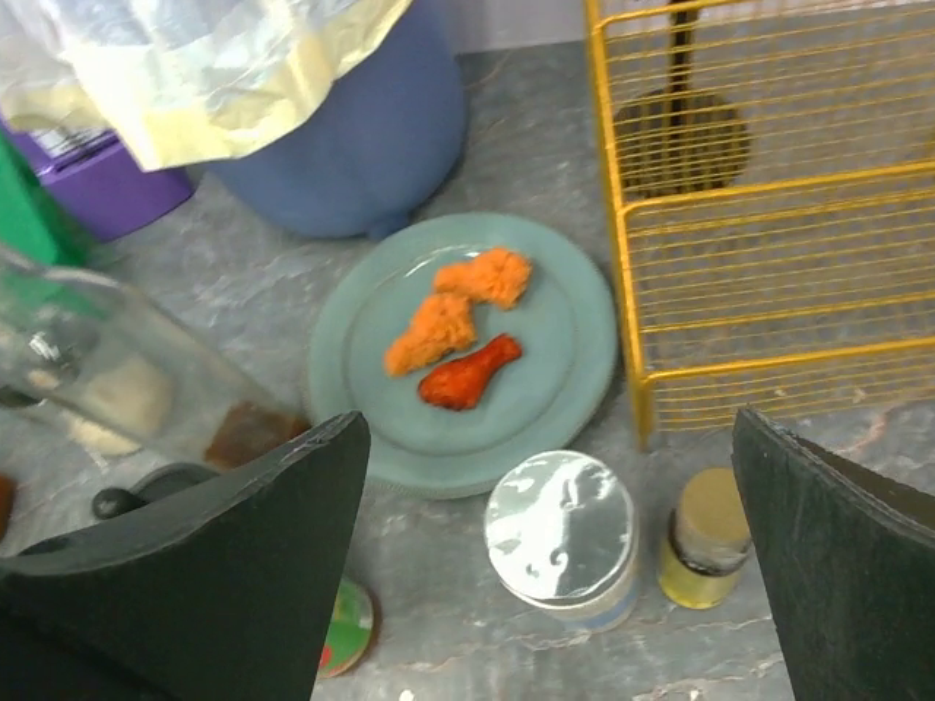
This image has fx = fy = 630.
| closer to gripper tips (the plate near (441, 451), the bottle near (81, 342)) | The bottle |
